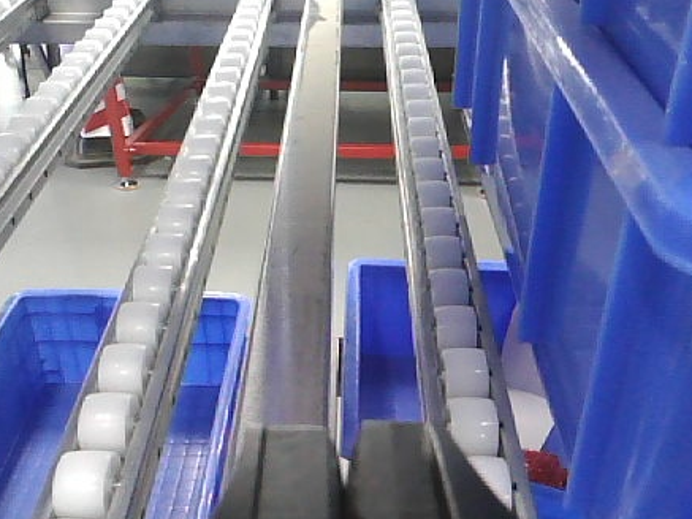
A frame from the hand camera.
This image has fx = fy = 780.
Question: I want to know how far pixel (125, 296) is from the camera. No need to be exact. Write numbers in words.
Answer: forty-three centimetres

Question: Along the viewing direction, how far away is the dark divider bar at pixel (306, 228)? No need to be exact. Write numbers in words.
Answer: forty-five centimetres

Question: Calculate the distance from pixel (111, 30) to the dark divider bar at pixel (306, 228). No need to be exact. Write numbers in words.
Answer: forty-nine centimetres

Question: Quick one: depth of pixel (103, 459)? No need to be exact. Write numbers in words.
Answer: thirty-four centimetres

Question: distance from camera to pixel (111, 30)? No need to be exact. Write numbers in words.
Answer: eighty-two centimetres

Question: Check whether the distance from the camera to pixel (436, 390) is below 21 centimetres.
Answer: no

